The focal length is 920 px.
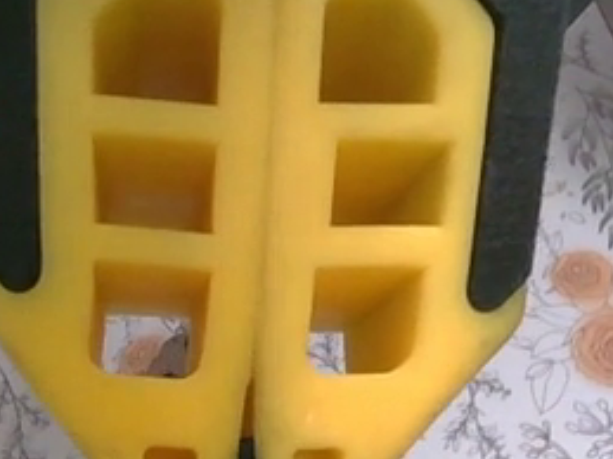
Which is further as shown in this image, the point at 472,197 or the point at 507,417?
the point at 507,417

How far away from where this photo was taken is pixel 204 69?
0.286ft

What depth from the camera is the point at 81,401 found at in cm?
8.0

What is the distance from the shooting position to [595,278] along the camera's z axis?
0.407 metres

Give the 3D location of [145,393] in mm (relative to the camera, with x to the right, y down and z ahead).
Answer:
(-14, 15, 81)

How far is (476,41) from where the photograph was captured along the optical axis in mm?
84

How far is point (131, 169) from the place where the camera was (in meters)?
0.084

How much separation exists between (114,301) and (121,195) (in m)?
0.010

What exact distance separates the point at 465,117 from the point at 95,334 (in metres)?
0.039

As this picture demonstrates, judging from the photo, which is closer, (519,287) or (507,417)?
(519,287)

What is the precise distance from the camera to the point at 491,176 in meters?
0.085

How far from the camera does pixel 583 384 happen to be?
1.220 ft

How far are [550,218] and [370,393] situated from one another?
368mm

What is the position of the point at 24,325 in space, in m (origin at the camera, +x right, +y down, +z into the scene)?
(-0.024, 0.008, 0.079)

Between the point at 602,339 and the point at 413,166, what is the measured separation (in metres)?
0.322

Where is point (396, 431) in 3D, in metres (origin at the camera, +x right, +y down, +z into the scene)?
(0.008, 0.019, 0.085)

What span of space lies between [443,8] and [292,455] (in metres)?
0.042

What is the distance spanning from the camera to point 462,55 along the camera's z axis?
0.083 m

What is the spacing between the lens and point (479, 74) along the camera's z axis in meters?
0.084
